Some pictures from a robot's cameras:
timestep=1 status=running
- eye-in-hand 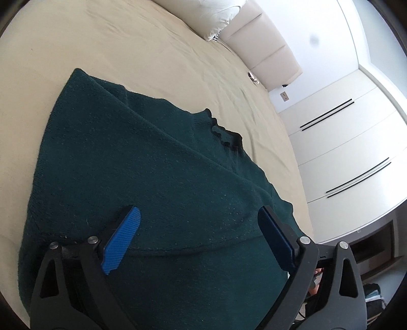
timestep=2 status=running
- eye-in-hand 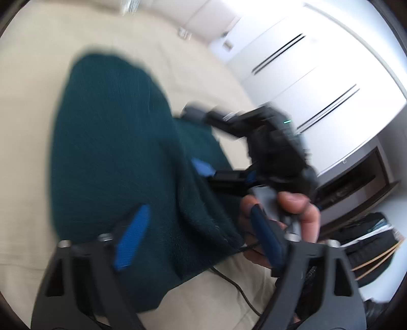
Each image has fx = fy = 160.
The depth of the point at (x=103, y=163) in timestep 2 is 14 centimetres.
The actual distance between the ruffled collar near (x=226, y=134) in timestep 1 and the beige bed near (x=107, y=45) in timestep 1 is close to 27 centimetres.
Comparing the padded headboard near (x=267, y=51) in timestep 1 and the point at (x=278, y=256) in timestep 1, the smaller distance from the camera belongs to the point at (x=278, y=256) in timestep 1.
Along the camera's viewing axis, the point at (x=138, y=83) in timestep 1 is 18 centimetres out.
